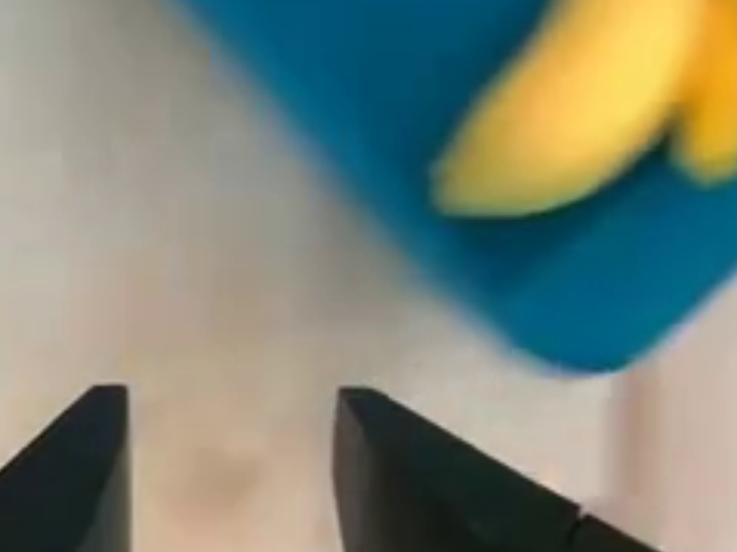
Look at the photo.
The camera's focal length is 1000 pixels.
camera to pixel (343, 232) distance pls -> The camera is separated from pixel (343, 232) by 0.255 metres.
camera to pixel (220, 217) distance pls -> The camera is separated from pixel (220, 217) by 0.249 metres.
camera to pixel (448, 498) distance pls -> The camera is separated from pixel (448, 498) by 0.081 metres.
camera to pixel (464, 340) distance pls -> The camera is separated from pixel (464, 340) by 0.260 metres.
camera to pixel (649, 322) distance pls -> The camera is separated from pixel (649, 322) by 0.202 metres.
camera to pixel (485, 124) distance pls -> The camera is separated from pixel (485, 124) by 0.241 metres.
